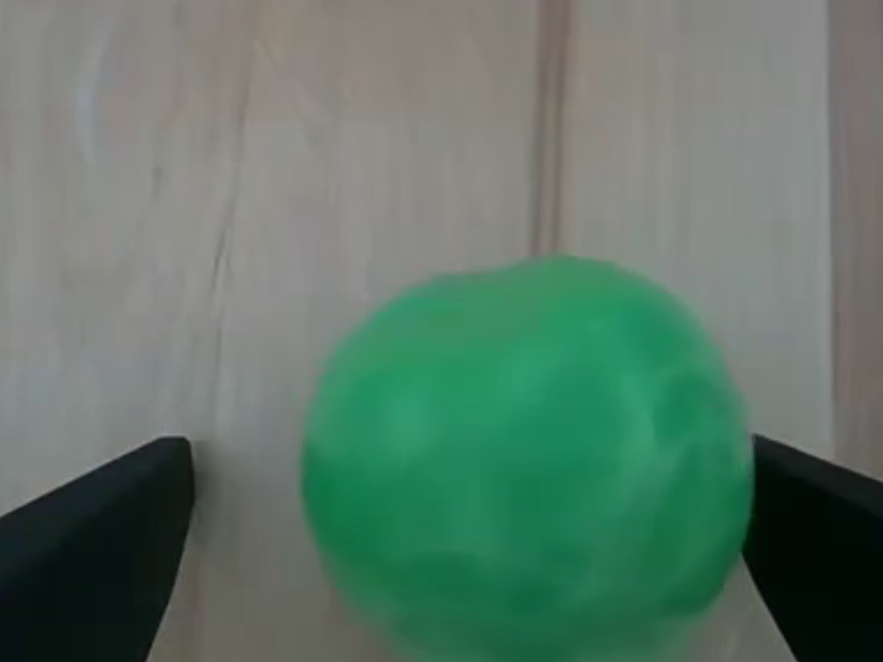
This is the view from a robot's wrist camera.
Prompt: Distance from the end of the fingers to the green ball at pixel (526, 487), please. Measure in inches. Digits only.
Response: 1.3

